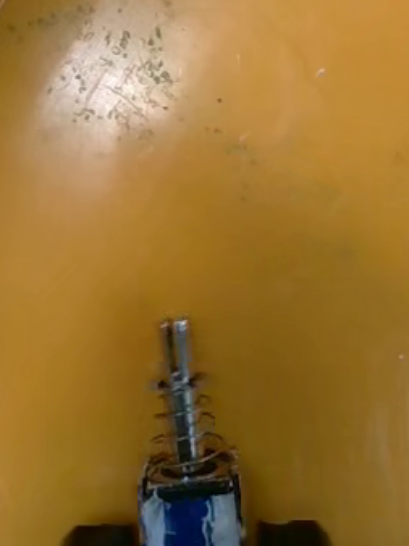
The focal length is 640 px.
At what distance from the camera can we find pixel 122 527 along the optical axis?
0.340 feet

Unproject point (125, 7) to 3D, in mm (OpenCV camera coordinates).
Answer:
(-13, -43, 100)

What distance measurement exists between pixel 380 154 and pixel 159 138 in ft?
0.120

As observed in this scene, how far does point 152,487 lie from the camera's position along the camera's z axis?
3.75 inches

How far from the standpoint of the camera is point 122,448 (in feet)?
0.348

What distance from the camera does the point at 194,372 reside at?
10.6 centimetres

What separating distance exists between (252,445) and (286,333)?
0.064ft

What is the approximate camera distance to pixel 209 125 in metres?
0.103

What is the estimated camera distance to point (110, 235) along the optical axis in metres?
0.103

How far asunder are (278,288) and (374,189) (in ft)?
0.075

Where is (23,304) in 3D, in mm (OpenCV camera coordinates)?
(-29, 5, 103)

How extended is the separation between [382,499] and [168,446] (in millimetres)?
38

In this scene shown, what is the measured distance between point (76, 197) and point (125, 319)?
21 mm

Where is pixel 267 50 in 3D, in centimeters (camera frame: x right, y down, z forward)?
(1.0, -3.6, 10.2)

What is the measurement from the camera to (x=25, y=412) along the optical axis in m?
0.105

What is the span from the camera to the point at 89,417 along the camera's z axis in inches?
4.15

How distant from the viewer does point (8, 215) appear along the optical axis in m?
0.102

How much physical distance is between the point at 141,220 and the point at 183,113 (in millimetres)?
19
